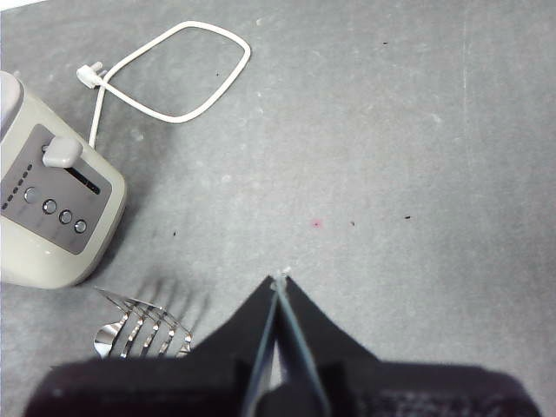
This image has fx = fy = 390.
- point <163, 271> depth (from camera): 413mm
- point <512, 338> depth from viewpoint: 311mm
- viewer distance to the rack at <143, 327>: 388mm
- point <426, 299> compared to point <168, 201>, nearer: point <426, 299>
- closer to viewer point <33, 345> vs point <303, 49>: point <33, 345>
